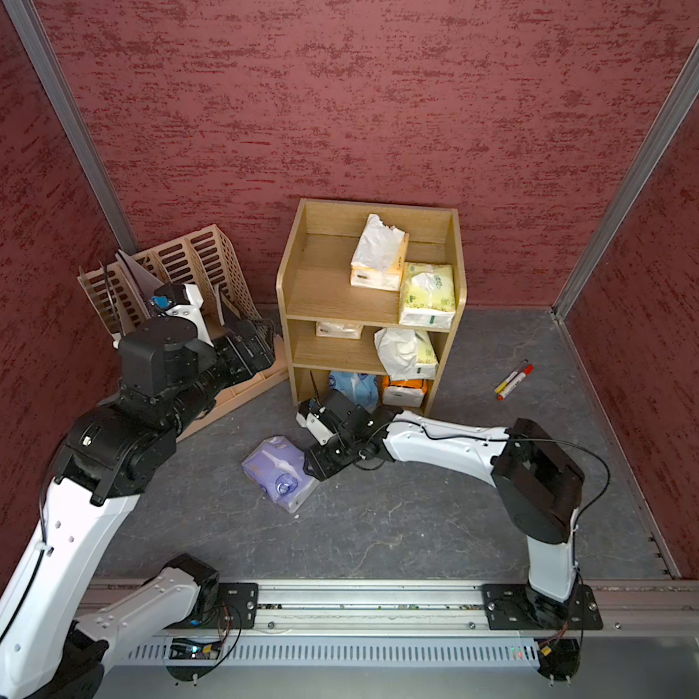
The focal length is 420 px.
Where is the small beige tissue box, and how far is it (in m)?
(341, 330), 0.907 m
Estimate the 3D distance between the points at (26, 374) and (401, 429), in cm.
67.5
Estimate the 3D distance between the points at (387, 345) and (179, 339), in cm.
50.9
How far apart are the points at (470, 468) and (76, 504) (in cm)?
43.5
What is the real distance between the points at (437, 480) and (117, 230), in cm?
96.0
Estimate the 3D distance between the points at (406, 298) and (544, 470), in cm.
34.5
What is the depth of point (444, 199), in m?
0.997
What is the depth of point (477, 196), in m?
0.993
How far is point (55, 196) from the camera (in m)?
0.828
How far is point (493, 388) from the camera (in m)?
1.057
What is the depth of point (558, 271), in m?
1.172
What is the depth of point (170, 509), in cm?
86.8
